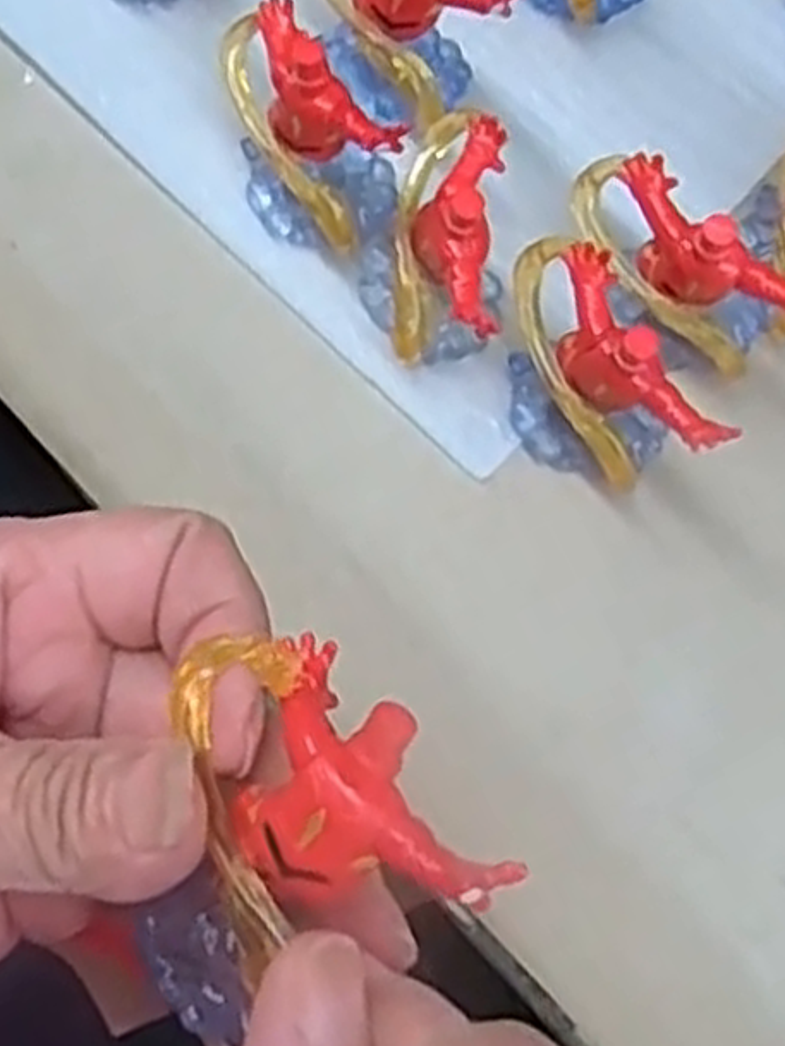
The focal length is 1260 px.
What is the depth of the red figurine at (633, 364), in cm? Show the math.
Endpoints: (540, 239), (696, 450)
Real size ≈ 5.6 cm
Size in pixels = √((696 − 540)² + (450 − 239)²) = 262 px
Distance = focal length × real size ÷ size in pixels = 1260 × 5.6 ÷ 262 = 26.9 cm
